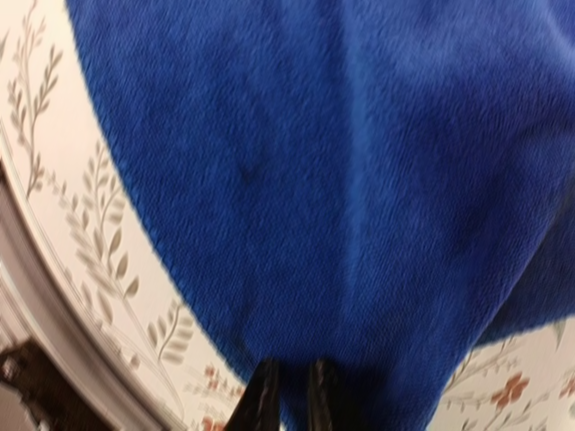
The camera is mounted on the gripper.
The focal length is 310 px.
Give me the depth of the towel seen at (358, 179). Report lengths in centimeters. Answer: 7.6cm
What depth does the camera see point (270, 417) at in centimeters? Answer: 6.3cm
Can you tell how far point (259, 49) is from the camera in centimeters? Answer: 6.8cm
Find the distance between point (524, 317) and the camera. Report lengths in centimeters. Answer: 7.9cm
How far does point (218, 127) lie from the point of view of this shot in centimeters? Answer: 7.5cm
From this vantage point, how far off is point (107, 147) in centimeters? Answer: 8.1cm
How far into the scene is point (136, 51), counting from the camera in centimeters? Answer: 7.1cm
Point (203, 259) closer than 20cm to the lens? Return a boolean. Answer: true
